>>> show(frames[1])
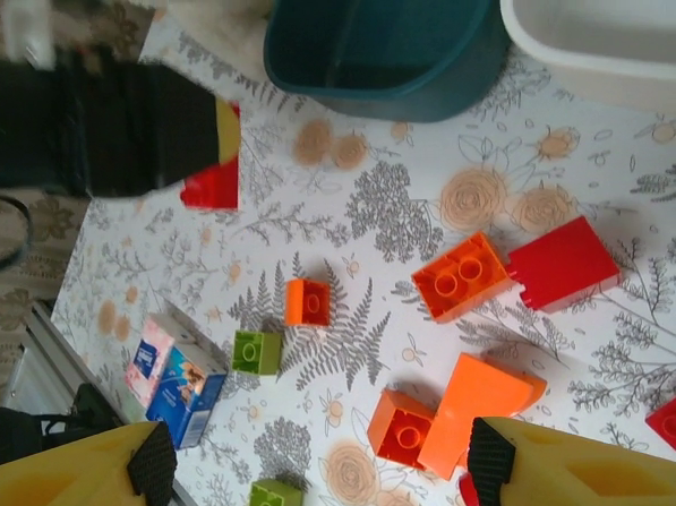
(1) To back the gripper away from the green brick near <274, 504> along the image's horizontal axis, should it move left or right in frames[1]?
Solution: right
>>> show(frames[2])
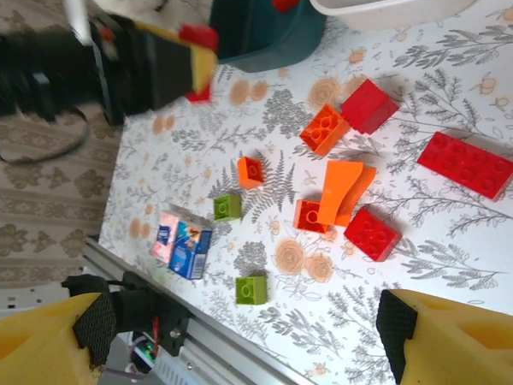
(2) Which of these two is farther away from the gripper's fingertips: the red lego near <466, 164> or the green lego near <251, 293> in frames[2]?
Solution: the green lego
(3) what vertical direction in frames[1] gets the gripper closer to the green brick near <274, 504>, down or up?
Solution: down
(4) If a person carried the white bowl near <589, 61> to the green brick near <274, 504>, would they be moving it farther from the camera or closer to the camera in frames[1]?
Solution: farther
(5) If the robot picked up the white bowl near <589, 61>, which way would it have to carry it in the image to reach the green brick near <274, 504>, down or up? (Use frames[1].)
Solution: down
